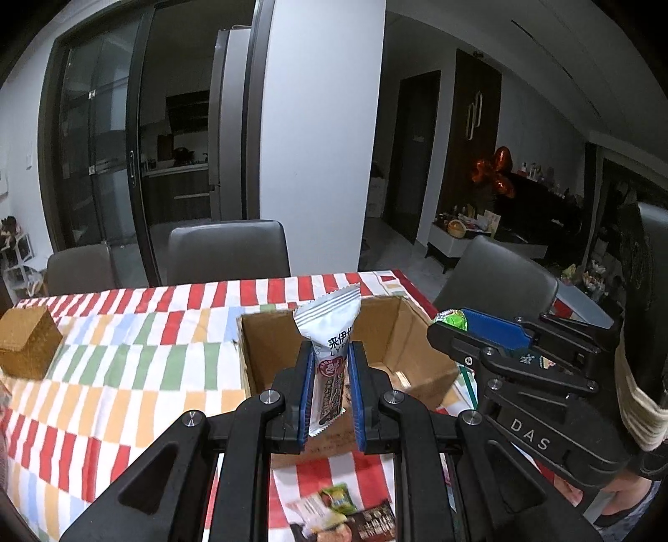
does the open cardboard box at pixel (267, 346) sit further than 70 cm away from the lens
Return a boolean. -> False
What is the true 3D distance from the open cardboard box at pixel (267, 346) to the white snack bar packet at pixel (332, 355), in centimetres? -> 23.7 cm
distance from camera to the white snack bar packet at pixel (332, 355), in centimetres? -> 11.3 cm
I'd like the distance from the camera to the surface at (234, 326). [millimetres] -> 490 mm
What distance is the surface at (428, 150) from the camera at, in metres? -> 2.394 m
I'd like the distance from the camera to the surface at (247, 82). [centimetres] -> 93.0 cm
